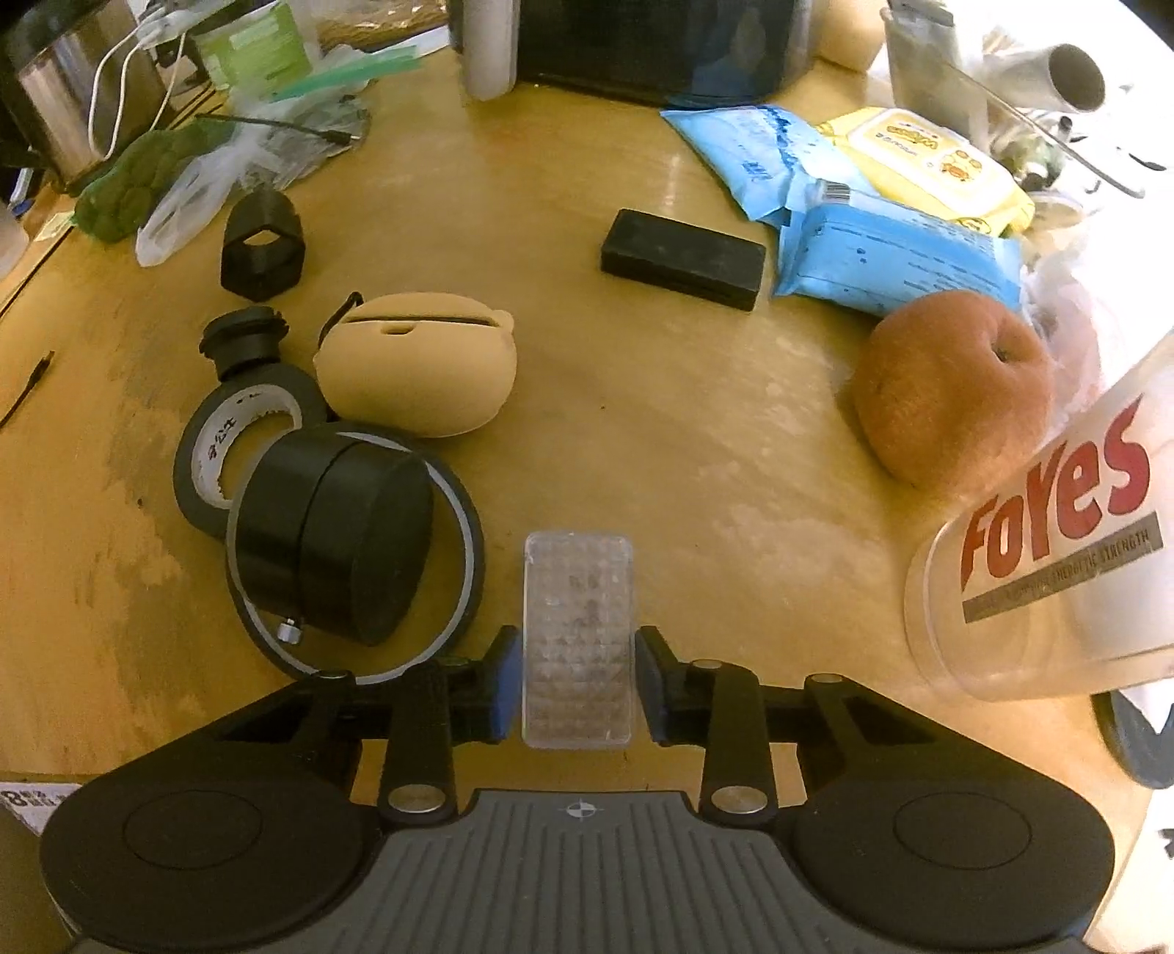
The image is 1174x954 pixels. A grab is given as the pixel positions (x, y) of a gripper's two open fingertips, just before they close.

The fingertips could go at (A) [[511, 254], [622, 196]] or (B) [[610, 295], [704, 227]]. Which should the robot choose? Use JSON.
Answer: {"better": "B", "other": "misses"}

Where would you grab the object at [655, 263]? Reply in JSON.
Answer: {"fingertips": [[660, 323], [700, 217]]}

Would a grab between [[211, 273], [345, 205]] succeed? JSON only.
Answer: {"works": true}

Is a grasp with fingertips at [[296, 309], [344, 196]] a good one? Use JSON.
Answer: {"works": false, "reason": "slips"}

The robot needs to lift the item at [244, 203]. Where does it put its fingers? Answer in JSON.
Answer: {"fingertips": [[214, 284], [343, 218]]}

